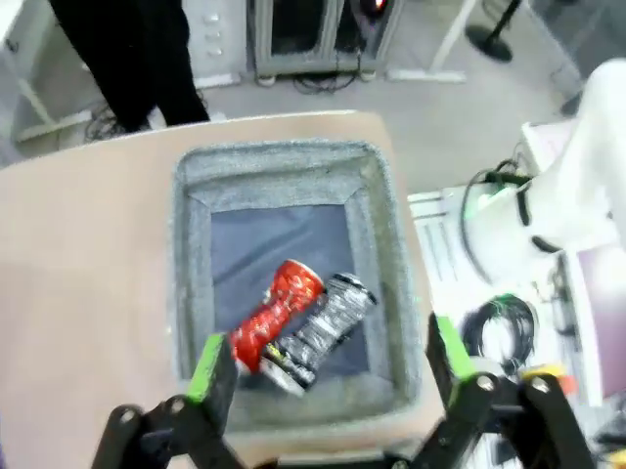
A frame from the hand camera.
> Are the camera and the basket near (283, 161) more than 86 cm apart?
no
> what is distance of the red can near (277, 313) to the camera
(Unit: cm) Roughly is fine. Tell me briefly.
Maybe 32 cm.
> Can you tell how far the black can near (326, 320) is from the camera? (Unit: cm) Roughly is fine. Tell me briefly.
34 cm.
